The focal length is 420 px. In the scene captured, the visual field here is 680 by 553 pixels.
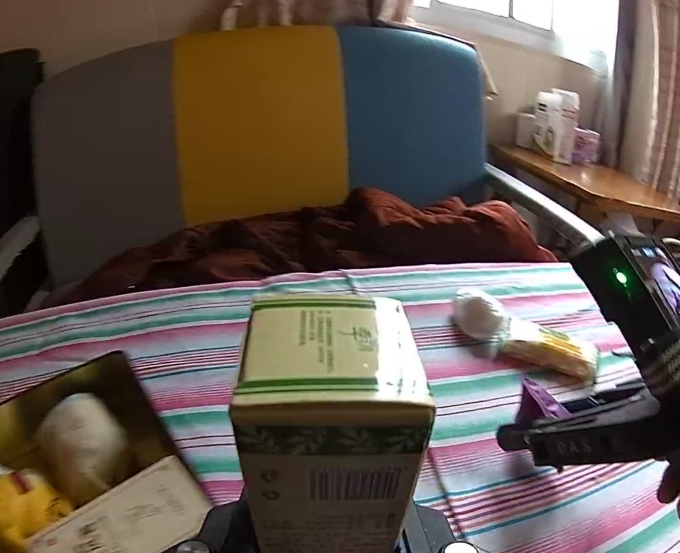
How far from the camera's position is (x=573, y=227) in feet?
2.49

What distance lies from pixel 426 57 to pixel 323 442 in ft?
3.59

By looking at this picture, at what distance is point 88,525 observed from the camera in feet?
0.49

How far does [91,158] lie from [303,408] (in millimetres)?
1009

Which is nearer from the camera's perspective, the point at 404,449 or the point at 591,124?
the point at 404,449

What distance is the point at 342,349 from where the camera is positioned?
68mm

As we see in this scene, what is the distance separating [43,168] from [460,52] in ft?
3.54

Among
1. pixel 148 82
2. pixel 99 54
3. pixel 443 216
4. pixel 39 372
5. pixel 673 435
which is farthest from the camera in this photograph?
pixel 99 54

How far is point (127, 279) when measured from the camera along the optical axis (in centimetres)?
61.5

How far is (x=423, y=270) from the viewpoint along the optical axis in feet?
1.69

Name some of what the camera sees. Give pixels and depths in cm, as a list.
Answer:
- open gold tin [122, 375]: 27.3 cm
- striped cloth [463, 498]: 23.3 cm
- cream-and-green carton [331, 429]: 5.9 cm

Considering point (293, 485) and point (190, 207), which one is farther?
point (190, 207)

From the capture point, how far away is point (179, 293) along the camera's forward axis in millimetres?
453

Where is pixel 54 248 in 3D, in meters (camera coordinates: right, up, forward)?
(-0.697, 0.103, 0.864)

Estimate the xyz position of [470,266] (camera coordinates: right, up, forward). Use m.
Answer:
(0.171, 0.017, 0.532)

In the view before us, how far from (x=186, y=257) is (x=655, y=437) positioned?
25.61 inches

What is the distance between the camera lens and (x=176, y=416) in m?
0.29

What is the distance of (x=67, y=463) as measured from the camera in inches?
7.93
